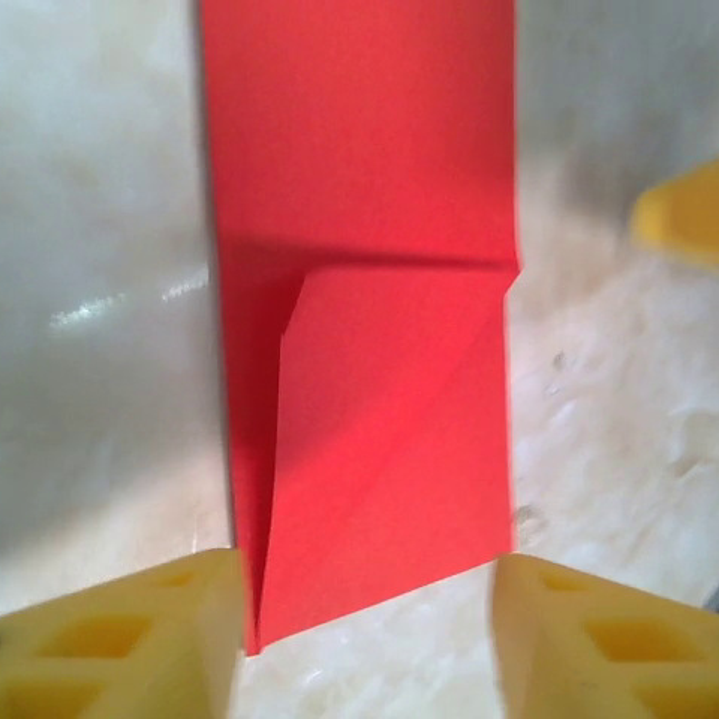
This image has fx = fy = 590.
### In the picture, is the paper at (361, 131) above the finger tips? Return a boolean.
True.

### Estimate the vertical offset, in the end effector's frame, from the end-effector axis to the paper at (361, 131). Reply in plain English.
The TCP, moving up or down in the end effector's frame to center on the paper at (361, 131), needs to go 0.059 meters up.

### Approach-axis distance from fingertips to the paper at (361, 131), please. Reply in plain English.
In the pointing direction, the distance still to close between the jaws and the paper at (361, 131) is 0.096 meters.

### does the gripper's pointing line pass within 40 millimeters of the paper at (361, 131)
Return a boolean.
False

